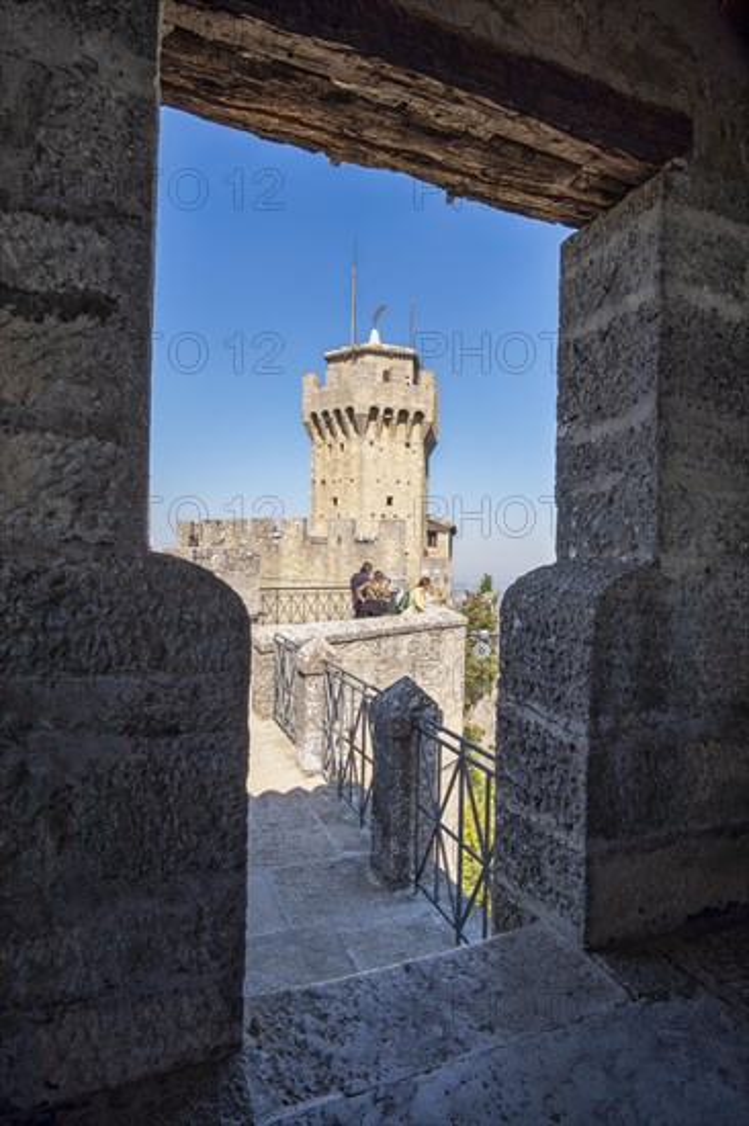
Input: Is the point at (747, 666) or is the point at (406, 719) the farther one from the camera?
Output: The farther one is the point at (406, 719).
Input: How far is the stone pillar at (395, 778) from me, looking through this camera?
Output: 3.71 metres or so.
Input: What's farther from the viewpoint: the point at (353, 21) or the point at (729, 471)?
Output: It's the point at (729, 471).
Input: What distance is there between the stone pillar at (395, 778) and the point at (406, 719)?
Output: Just about 0.29 metres.
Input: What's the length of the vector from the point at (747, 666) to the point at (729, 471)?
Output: About 0.49 metres apart.
